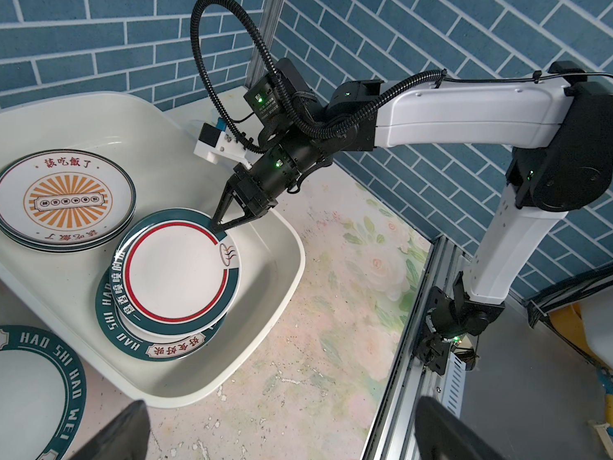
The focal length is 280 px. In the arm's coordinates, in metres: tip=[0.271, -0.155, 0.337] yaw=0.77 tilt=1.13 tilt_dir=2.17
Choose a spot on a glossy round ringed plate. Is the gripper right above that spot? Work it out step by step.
Glossy round ringed plate: pixel (174, 267)
Where the gripper would land: (185, 456)
Offset right in the picture ≈ -0.062 m
Offset up in the picture ≈ 0.212 m
Picture right, in the arm's axes = (cos(yaw), sin(yaw)) = (cos(0.77), sin(0.77)) = (0.718, 0.696)
Picture up, in the arm's axes = (-sin(yaw), cos(yaw)) = (-0.696, 0.718)
Move = offset right × picture right + offset up × picture up = -0.062 × (0.718, 0.696) + 0.212 × (-0.696, 0.718) = (-0.192, 0.109) m
Target = tip + move = (0.271, -0.155) + (-0.192, 0.109) = (0.079, -0.046) m
Distance to move = √((-0.192)² + 0.109²) = 0.221 m
Lined up (within 0.02 m)? 0.221 ≥ 0.02, so no
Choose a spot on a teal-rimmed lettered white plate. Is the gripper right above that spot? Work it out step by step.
Teal-rimmed lettered white plate: pixel (169, 349)
Where the gripper would land: (185, 456)
Offset right in the picture ≈ -0.045 m
Offset up in the picture ≈ 0.109 m
Picture right, in the arm's axes = (cos(yaw), sin(yaw)) = (cos(0.77), sin(0.77)) = (0.718, 0.696)
Picture up, in the arm's axes = (-sin(yaw), cos(yaw)) = (-0.696, 0.718)
Move = offset right × picture right + offset up × picture up = -0.045 × (0.718, 0.696) + 0.109 × (-0.696, 0.718) = (-0.108, 0.047) m
Target = tip + move = (0.271, -0.155) + (-0.108, 0.047) = (0.163, -0.108) m
Distance to move = √((-0.108)² + 0.047²) = 0.118 m
Lined up (within 0.02 m)? 0.118 ≥ 0.02, so no
